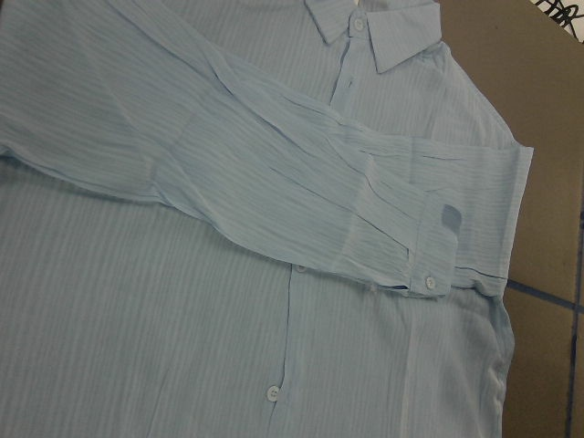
**Question:** Work out how far the surface at (x=123, y=38) is from the camera's viewpoint. [m]
**Answer:** 0.328 m

**Question:** Between the surface at (x=498, y=171) and the surface at (x=317, y=381), how far is it? [m]
**Answer:** 0.335 m

**Question:** Which is the far one, the surface at (x=498, y=171) or the surface at (x=279, y=173)?
**Answer:** the surface at (x=498, y=171)

**Question:** Tell me how far into the scene the surface at (x=510, y=198) sits, measured from the camera. [m]
**Answer:** 0.501 m

**Question:** Would you say the surface at (x=54, y=176) is behind the surface at (x=317, y=381), depth-wise, from the camera's view?
**Answer:** no

**Question:** how about the surface at (x=279, y=137), is it farther than 0.8 m from the camera
**Answer:** no

